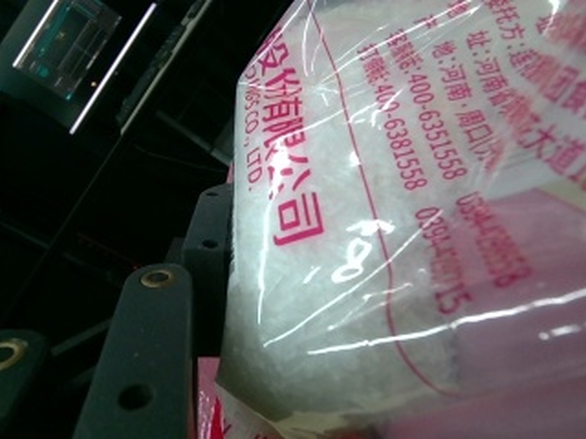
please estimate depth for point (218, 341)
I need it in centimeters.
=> Maybe 8.1 cm.
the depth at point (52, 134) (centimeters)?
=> Point (52, 134) sits about 143.8 cm away.
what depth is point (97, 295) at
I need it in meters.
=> About 1.386 m.
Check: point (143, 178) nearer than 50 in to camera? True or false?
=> False.
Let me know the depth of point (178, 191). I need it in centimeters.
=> It's 194.3 cm away.
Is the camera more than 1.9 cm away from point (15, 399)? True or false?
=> True.
